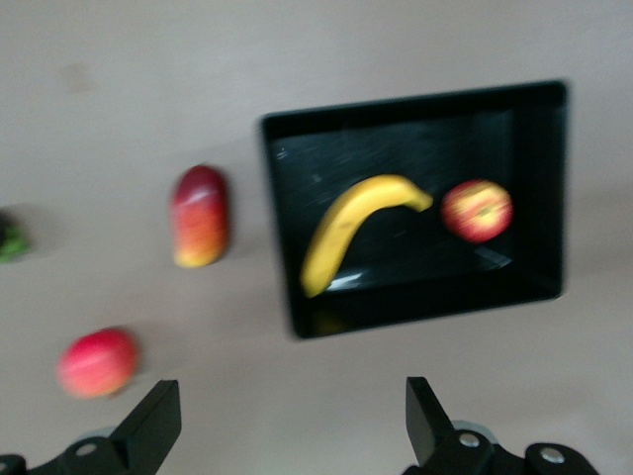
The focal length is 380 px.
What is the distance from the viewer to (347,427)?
22.50 inches

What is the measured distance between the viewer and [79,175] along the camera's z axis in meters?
0.45

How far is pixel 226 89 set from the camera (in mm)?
445

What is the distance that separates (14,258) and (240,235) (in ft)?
0.91

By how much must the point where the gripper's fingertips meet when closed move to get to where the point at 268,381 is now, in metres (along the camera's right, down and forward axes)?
(-0.062, 0.135, 0.377)

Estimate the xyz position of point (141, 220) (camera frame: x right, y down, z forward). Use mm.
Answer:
(-219, -27, 471)

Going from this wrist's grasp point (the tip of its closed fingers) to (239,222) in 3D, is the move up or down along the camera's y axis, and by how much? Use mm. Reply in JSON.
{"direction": "up", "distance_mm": 87}

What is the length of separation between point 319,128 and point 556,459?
422mm

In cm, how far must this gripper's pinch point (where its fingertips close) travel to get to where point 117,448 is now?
7.3

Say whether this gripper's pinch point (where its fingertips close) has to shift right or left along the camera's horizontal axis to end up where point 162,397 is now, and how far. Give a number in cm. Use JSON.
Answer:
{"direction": "left", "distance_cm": 4.5}

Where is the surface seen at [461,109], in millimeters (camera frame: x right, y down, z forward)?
(177, -165, 476)

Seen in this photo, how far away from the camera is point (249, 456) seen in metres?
0.57

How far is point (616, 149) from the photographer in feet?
1.66

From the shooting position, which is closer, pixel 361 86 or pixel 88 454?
pixel 88 454

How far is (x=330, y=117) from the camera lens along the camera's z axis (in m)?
0.42

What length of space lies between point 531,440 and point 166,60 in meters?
0.76

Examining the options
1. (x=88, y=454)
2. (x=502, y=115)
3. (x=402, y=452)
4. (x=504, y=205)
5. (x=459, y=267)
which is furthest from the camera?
(x=402, y=452)

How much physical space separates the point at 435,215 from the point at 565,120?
17.6 cm

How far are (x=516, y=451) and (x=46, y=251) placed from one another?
744 millimetres

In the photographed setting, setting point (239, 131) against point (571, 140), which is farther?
point (571, 140)

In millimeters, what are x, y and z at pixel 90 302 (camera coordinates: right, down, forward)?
(-295, 78, 490)

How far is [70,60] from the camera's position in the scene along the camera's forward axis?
1.383ft

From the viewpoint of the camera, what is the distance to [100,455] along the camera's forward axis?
0.10 metres

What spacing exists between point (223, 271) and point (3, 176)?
27.4cm

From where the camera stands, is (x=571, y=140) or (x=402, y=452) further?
(x=402, y=452)

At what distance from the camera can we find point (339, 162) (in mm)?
478

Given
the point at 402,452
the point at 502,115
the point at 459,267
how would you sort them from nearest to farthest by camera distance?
1. the point at 502,115
2. the point at 459,267
3. the point at 402,452
